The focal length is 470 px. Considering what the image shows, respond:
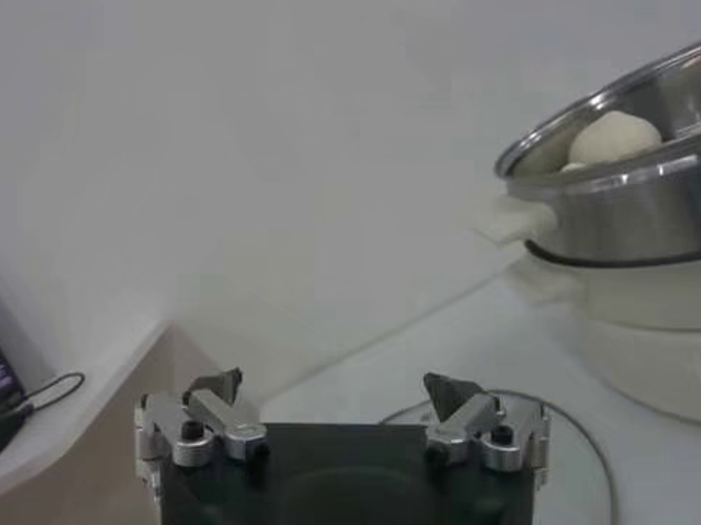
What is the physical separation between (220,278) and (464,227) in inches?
15.03

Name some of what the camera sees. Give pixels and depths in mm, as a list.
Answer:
- steamer (657, 186): 295 mm

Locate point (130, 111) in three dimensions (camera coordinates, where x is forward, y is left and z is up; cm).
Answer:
(65.8, 32.0, 21.8)

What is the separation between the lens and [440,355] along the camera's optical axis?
0.630 m

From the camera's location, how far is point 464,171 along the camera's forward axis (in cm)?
69.8

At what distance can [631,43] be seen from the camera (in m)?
0.663

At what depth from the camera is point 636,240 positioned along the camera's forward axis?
31.9cm

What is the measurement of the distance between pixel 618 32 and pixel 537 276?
0.458m

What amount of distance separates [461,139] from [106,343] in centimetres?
64.1

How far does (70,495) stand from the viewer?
0.587 metres

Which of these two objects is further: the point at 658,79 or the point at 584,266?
the point at 658,79

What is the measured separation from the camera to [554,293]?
38.9 centimetres

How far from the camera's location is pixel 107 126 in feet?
2.171

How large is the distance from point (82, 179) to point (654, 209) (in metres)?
0.707

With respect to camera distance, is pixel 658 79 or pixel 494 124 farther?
pixel 494 124

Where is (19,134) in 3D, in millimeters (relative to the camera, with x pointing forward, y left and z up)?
(658, 492, 190)

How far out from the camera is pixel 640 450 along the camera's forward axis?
378 millimetres

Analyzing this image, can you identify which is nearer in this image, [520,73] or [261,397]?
[520,73]
